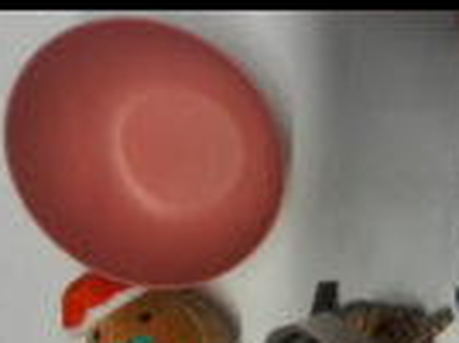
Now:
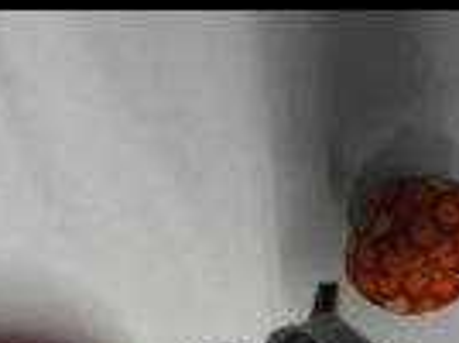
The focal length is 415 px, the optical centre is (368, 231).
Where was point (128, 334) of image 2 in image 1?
[280, 69]
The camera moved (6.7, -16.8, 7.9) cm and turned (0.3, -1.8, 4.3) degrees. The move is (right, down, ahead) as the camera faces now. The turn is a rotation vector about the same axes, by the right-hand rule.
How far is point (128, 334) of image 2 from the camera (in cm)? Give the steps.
Same point in image 1: (280, 69)
Lens distortion: small
Without the rotation = (280, 69) rotated by (-0.3, 1.8, -4.3) degrees = (282, 79)
Shift in y = 79 - 334 = -255 px
Pixels from centre = 79 - 231 = -152 px
Depth = (focal length · move down - pixels from centre · move ahead) / shift = (415 · (-16.8) - (-152) · 7.9) / (-255) = (-6972 - (-1200.8)) / (-255) = -5771.2 / (-255) = 22.6 cm
